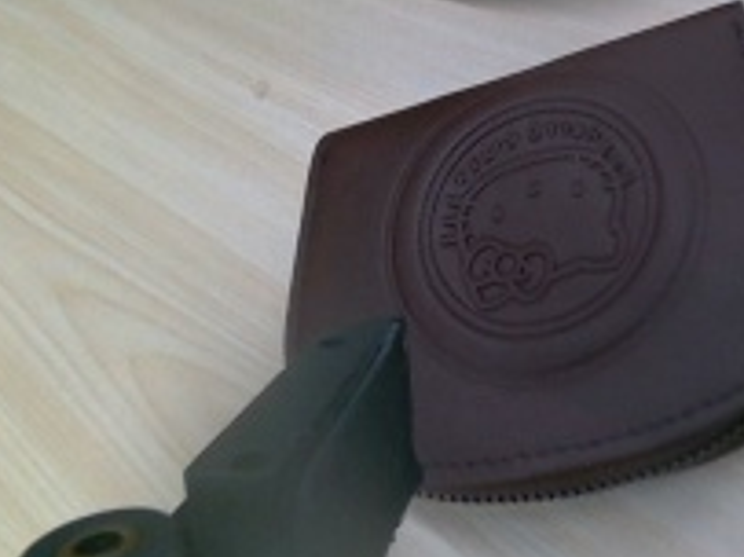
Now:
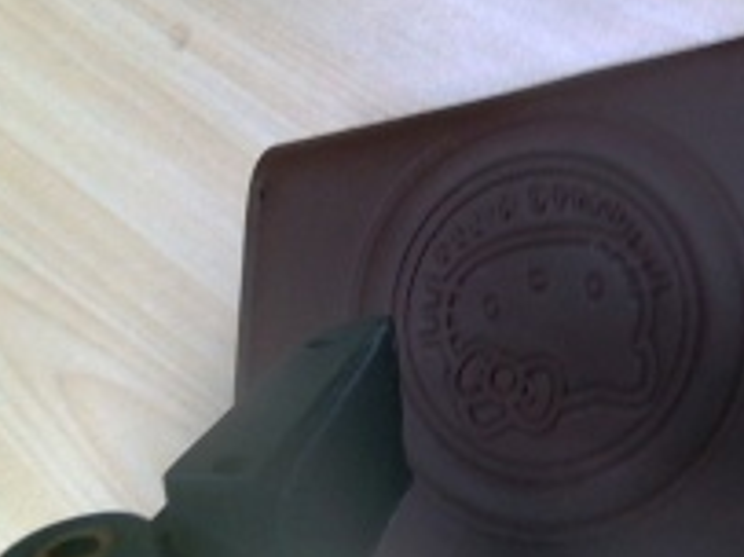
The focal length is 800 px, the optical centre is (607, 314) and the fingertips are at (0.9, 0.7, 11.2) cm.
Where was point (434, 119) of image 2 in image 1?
[454, 95]
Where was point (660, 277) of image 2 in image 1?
[628, 175]
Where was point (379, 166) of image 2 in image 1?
[413, 127]
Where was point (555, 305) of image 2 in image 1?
[547, 206]
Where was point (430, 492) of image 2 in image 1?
[446, 359]
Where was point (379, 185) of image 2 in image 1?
[413, 139]
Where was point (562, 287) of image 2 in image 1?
[552, 192]
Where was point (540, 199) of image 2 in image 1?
[536, 132]
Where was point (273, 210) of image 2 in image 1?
[329, 169]
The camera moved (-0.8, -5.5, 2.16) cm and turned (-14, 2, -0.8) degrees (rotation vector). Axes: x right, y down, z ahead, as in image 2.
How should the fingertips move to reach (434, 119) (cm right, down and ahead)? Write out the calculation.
Same point in image 1: (454, 95)
Lens distortion: small
Without the rotation = (454, 95) rotated by (14, -2, 0.8) degrees = (412, -141)
Parallax in y = -141 − 119 = -260 px
Pixels from centre = -141 − 314 = -455 px
Depth = (focal length × move down − pixels from centre × move ahead) / parallax = (800 × (-5.5) − (-455) × 2.16) / (-260) = (-4400 − (-982.8)) / (-260) = -3417.2 / (-260) = 13.1 cm
Right of the camera = (x − centre x) × depth / focal length = (434 − 607) × 13.1 / 800 = -2.8 cm
Down from the camera = (y − centre y) × depth / focal length = (119 − 314) × 13.1 / 800 = -3.2 cm
Offset = (right, down, depth) − fingertips = (-2.8, -3.2, 13.1) − (0.9, 0.7, 11.2) = (-3.7, -3.9, 1.9) cm
Between the fingers? no
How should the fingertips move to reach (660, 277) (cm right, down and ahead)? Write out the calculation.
Same point in image 1: (628, 175)
Lens distortion: small
Without the rotation = (628, 175) rotated by (14, -2, 0.8) degrees = (604, -40)
Parallax in y = -40 − 277 = -317 px
Pixels from centre = -40 − 314 = -354 px
Depth = (focal length × move down − pixels from centre × move ahead) / parallax = (800 × (-5.5) − (-354) × 2.16) / (-317) = (-4400 − (-764.64)) / (-317) = -3635.36 / (-317) = 11.5 cm
Right of the camera = (x − centre x) × depth / focal length = (660 − 607) × 11.5 / 800 = 0.8 cm
Down from the camera = (y − centre y) × depth / focal length = (277 − 314) × 11.5 / 800 = -0.5 cm
Offset = (right, down, depth) − fingertips = (0.8, -0.5, 11.5) − (0.9, 0.7, 11.2) = (-0.1, -1.2, 0.3) cm
Between the fingers? maybe
